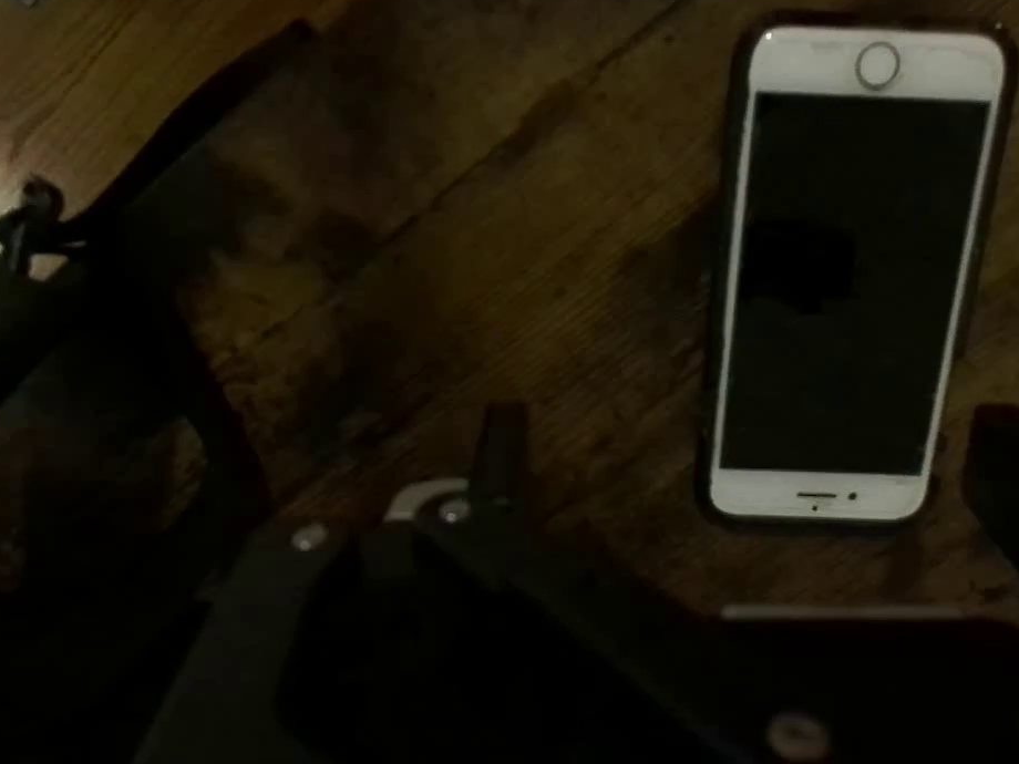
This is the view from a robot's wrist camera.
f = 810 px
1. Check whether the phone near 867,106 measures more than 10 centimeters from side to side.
No.
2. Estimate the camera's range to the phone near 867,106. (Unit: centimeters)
The depth is 20.6 centimeters.
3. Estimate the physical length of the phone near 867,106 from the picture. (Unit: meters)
I'd put the phone near 867,106 at 0.136 meters.
